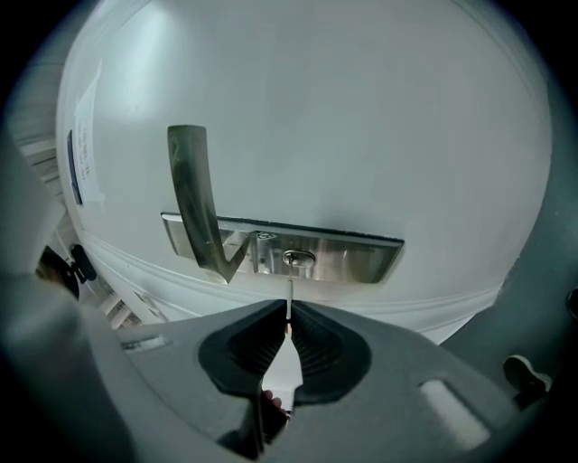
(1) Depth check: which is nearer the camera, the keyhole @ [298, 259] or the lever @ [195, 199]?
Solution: Going with the lever.
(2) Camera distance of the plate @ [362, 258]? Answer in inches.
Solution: It's 6 inches away.
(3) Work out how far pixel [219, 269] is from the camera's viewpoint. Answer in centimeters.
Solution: Its depth is about 11 centimeters.
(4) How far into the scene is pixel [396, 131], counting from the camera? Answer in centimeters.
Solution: Depth: 9 centimeters.
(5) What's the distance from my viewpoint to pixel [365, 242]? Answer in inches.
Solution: 5 inches from the camera.
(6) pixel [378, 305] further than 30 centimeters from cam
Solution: no
